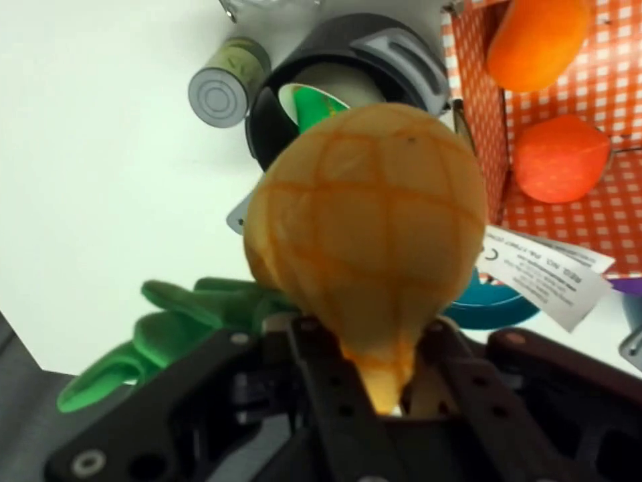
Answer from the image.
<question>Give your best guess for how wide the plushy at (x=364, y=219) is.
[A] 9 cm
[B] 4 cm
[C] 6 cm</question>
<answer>[C]</answer>
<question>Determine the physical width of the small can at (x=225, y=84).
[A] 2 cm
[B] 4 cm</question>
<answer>[B]</answer>
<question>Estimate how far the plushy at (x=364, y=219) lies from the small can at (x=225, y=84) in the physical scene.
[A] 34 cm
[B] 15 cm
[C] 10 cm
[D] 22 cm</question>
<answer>[D]</answer>
